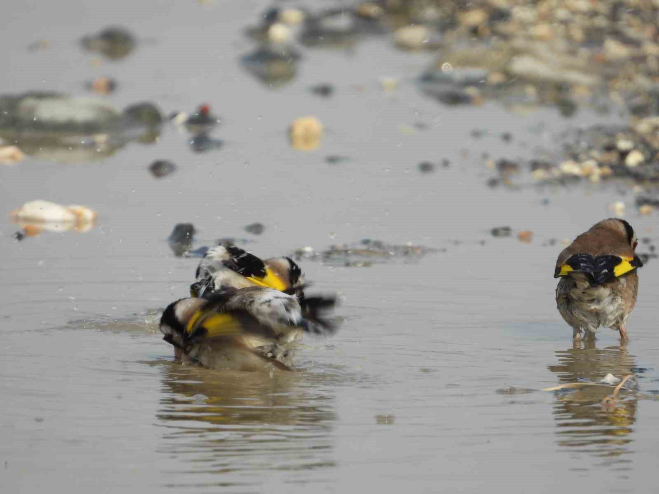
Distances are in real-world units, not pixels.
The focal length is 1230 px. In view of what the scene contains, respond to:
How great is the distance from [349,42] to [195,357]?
14.4 metres

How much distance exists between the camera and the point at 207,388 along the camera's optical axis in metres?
5.99

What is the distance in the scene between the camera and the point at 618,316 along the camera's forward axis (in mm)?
7191

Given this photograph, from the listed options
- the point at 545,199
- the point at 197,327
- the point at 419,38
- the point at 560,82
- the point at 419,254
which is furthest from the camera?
the point at 419,38

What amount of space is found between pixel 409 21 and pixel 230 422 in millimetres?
16317

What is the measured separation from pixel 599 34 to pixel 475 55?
214cm

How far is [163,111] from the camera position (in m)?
15.0

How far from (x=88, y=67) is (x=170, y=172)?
7179 millimetres

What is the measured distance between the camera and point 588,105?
15477 mm

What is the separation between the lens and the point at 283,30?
65.7 ft

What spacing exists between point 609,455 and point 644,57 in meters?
13.1

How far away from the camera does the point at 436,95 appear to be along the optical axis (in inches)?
643

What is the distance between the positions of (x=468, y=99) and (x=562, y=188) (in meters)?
4.82

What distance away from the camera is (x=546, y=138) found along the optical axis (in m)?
13.5

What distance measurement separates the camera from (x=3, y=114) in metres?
13.8

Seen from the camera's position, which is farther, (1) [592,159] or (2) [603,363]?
(1) [592,159]

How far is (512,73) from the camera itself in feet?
55.5

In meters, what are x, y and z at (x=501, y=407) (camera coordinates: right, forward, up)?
(0.77, 5.52, -0.72)

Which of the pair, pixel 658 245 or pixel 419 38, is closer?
pixel 658 245

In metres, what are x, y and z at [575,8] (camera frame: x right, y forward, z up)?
(3.85, 19.28, 3.74)

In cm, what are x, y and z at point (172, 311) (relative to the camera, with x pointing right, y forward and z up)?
(-82, 647, -34)

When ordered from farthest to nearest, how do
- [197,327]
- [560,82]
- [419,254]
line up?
[560,82]
[419,254]
[197,327]

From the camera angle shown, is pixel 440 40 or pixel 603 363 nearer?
pixel 603 363
